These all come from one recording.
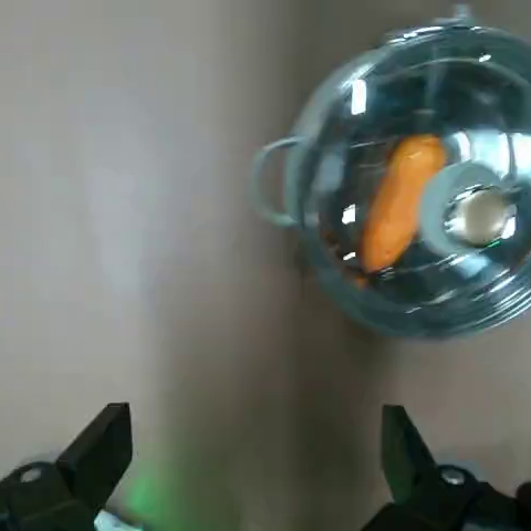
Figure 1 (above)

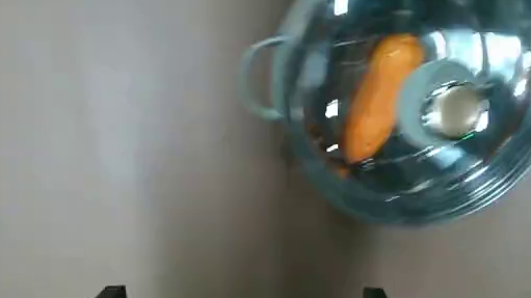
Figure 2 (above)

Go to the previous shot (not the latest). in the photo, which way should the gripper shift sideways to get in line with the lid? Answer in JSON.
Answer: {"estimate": "right"}
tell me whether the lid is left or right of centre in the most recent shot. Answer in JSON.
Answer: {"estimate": "right"}
